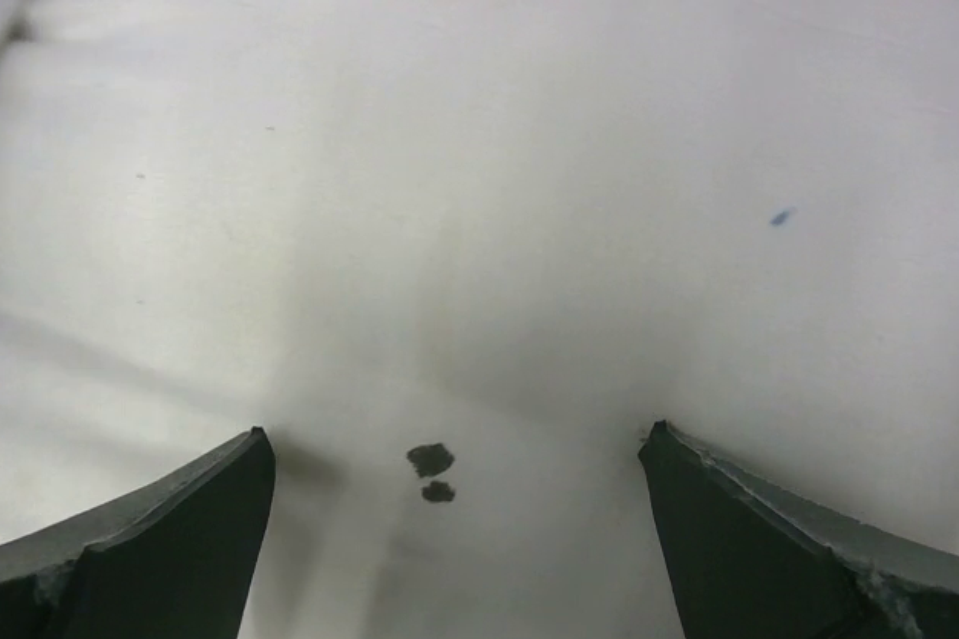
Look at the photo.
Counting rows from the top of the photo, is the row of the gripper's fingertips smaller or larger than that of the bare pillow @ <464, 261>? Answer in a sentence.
The row number is larger for the gripper's fingertips.
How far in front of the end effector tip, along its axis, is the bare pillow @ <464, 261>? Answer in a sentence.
In the pointing direction, the distance still to close between the jaws and the bare pillow @ <464, 261> is 1.0 inches.
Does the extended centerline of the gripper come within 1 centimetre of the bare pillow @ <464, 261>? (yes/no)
no
